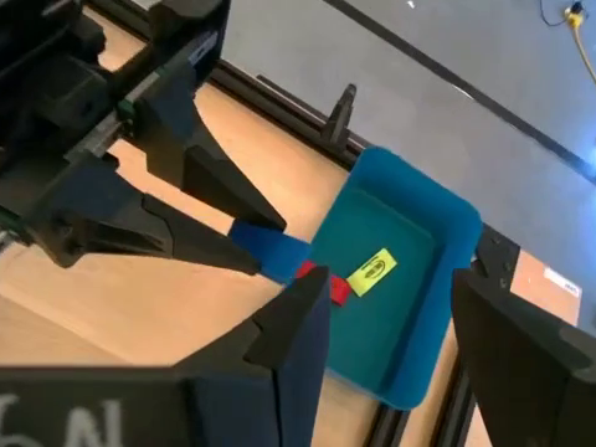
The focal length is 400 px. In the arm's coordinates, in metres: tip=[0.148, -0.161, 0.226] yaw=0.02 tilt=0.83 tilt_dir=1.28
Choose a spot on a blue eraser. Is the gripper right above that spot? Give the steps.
Blue eraser: pixel (281, 252)
Where the gripper would land: (268, 364)
Error right in the picture ≈ -0.020 m, ignoring height (the point only appears right of the landing spot because of the viewpoint)
Error up in the picture ≈ 0.030 m
Picture right, in the arm's axes = (cos(yaw), sin(yaw)) = (cos(0.02), sin(0.02)) = (1.000, 0.020)
Picture up, in the arm's axes = (-sin(yaw), cos(yaw)) = (-0.020, 1.000)
Move = error right * picture right + error up * picture up = -0.020 * (1.000, 0.020) + 0.030 * (-0.020, 1.000) = (-0.021, 0.030) m
Target = tip + move = (0.148, -0.161) + (-0.021, 0.030) = (0.127, -0.131) m
Distance to move = sqrt((-0.021)^2 + 0.030^2) = 0.037 m
Lined up (within 0.02 m)? 0.037 >= 0.02, so no
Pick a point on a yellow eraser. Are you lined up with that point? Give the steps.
Yellow eraser: pixel (380, 265)
Where the gripper would land: (268, 364)
Error right in the picture ≈ 0.098 m
Error up in the picture ≈ 0.091 m
Picture right, in the arm's axes = (cos(yaw), sin(yaw)) = (cos(0.02), sin(0.02)) = (1.000, 0.020)
Picture up, in the arm's axes = (-sin(yaw), cos(yaw)) = (-0.020, 1.000)
Move = error right * picture right + error up * picture up = 0.098 * (1.000, 0.020) + 0.091 * (-0.020, 1.000) = (0.096, 0.093) m
Target = tip + move = (0.148, -0.161) + (0.096, 0.093) = (0.244, -0.068) m
Distance to move = sqrt(0.096^2 + 0.093^2) = 0.134 m
Lined up (within 0.02 m)? 0.134 >= 0.02, so no
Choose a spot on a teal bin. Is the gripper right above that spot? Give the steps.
Teal bin: pixel (396, 212)
Where the gripper would land: (268, 364)
Error right in the picture ≈ 0.118 m
Error up in the picture ≈ 0.149 m
Picture right, in the arm's axes = (cos(yaw), sin(yaw)) = (cos(0.02), sin(0.02)) = (1.000, 0.020)
Picture up, in the arm's axes = (-sin(yaw), cos(yaw)) = (-0.020, 1.000)
Move = error right * picture right + error up * picture up = 0.118 * (1.000, 0.020) + 0.149 * (-0.020, 1.000) = (0.115, 0.151) m
Target = tip + move = (0.148, -0.161) + (0.115, 0.151) = (0.263, -0.010) m
Distance to move = sqrt(0.115^2 + 0.151^2) = 0.190 m
Lined up (within 0.02 m)? 0.190 >= 0.02, so no
